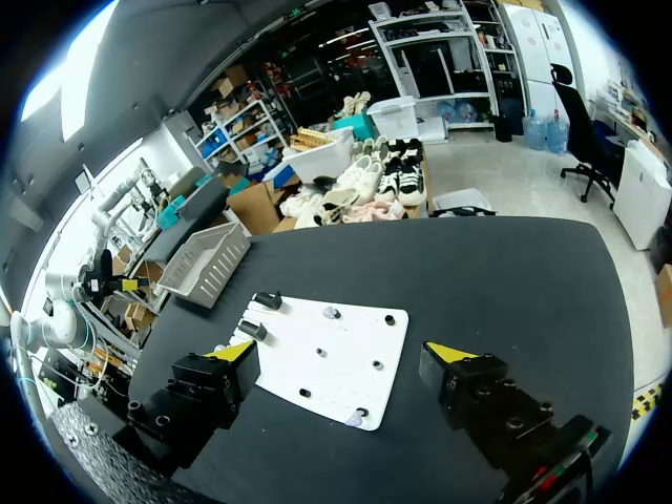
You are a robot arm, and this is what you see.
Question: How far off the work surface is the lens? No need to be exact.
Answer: ~10 in.

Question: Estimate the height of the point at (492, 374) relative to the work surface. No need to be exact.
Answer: ~7 in.

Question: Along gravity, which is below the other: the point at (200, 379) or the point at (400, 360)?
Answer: The point at (400, 360).

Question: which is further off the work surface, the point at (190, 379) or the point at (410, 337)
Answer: The point at (190, 379).

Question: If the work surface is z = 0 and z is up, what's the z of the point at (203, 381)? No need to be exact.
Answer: ~9 in.

